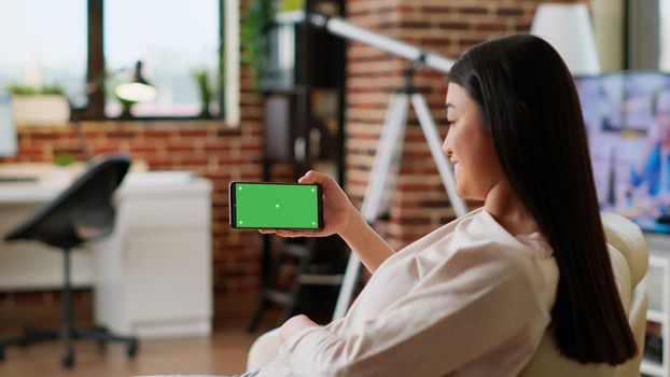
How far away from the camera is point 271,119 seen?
6023 millimetres

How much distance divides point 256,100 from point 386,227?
5.16 feet

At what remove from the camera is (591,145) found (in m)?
4.48

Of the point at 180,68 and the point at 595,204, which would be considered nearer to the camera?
the point at 595,204

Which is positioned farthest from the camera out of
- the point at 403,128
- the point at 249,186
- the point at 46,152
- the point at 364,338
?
the point at 46,152

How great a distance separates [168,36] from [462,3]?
1.92m

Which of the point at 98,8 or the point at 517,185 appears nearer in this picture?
the point at 517,185

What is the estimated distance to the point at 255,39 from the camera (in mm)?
6203

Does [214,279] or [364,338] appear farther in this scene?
[214,279]

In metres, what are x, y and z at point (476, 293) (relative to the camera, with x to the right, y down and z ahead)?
(0.19, 0.14, 1.54)

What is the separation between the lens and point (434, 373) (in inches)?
61.7

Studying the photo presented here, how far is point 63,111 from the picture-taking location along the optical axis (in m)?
5.98

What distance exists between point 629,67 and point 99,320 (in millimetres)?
2831

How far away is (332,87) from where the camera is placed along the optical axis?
18.5 ft

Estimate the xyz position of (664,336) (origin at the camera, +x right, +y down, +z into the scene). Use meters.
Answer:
(1.13, 0.51, 3.93)

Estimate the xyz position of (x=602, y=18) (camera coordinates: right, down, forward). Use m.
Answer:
(1.26, -0.80, 5.36)

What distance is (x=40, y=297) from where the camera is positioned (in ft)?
20.5

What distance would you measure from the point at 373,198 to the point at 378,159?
256 mm

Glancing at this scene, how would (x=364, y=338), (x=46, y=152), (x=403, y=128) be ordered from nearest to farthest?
(x=364, y=338) → (x=403, y=128) → (x=46, y=152)

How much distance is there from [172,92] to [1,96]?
108 cm

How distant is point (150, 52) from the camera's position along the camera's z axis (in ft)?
20.9

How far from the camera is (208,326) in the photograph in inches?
213

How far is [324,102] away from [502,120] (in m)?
4.25
